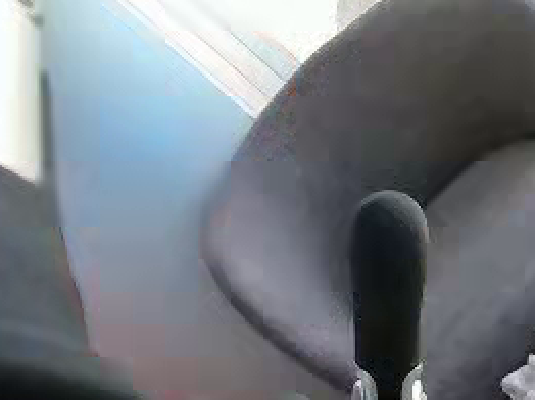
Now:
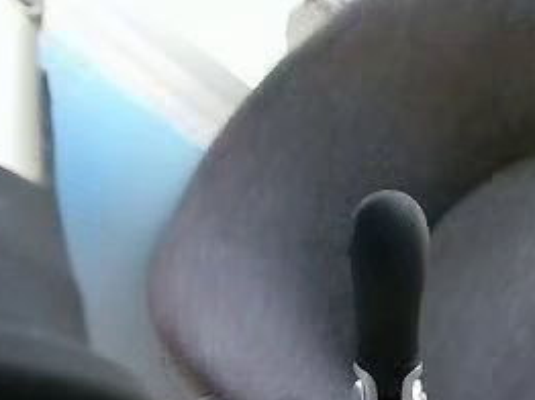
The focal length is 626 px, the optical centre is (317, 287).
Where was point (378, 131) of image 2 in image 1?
[394, 114]
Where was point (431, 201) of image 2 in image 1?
[435, 178]
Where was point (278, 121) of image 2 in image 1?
[313, 102]
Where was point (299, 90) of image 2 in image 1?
[331, 77]
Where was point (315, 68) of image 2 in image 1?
[345, 59]
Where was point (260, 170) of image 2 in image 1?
[296, 141]
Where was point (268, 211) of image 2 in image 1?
[300, 175]
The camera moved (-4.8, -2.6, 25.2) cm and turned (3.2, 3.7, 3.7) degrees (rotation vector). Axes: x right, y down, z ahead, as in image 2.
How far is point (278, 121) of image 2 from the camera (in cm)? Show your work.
In image 1: (313, 102)
Lens distortion: small
With the camera's turn undone = (313, 102) rotated by (-3.2, -3.7, -3.7) degrees = (262, 141)
Disparity in y = 141 - 121 = 20 px
Pixels from centre = 141 - 287 = -146 px
Depth = (focal length * move down - pixels from centre * move ahead) / disparity = (626 * (-2.6) - (-146) * 25.2) / 20 = (-1627.6 - (-3679.2)) / 20 = 2051.6 / 20 = 102.6 cm
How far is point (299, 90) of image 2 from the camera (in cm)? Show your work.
In image 1: (331, 77)
Lens distortion: small
With the camera's turn undone = (331, 77) rotated by (-3.2, -3.7, -3.7) degrees = (278, 116)
Disparity in y = 116 - 90 = 26 px
Pixels from centre = 116 - 287 = -171 px
Depth = (focal length * move down - pixels from centre * move ahead) / disparity = (626 * (-2.6) - (-171) * 25.2) / 26 = (-1627.6 - (-4309.2)) / 26 = 2681.6 / 26 = 103.1 cm
